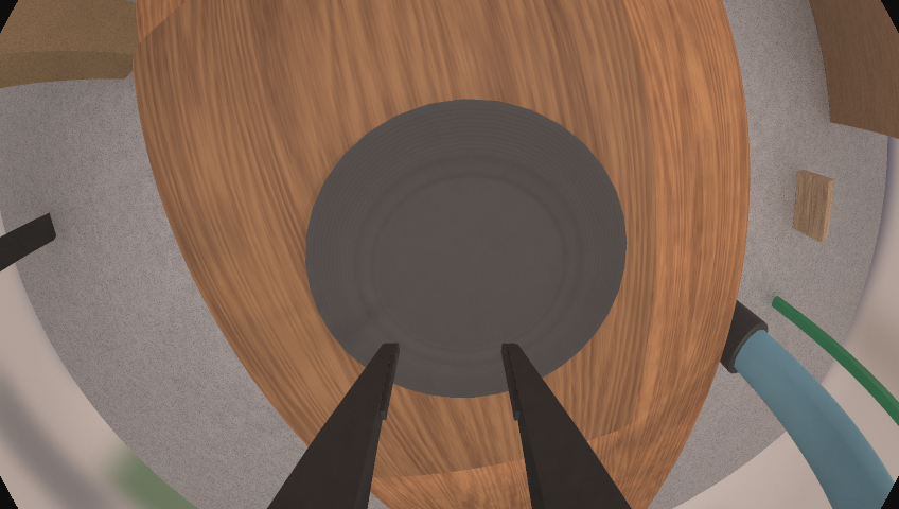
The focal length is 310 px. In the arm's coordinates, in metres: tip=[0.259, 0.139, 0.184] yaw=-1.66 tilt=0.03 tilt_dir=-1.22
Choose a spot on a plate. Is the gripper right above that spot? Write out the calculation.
Plate: at (465, 245)
Spot straight below the gripper: (446, 258)
Error right in the image ≈ 0.014 m
Error up in the image ≈ 0.009 m
Image right, in the arm's axes = (cos(yaw), sin(yaw)) = (cos(-1.66), sin(-1.66)) = (-0.089, -0.996)
Image up, in the arm's axes = (-sin(yaw), cos(yaw)) = (0.996, -0.089)
Move = error right × image right + error up × image up = 0.014 × (-0.089, -0.996) + 0.009 × (0.996, -0.089) = (0.008, -0.015) m
Target = tip + move = (0.259, 0.139) + (0.008, -0.015) = (0.267, 0.124) m
Distance to move = √(0.008² + (-0.015)²) = 0.017 m
Lined up (within 0.02 m)? 0.017 < 0.02, so yes
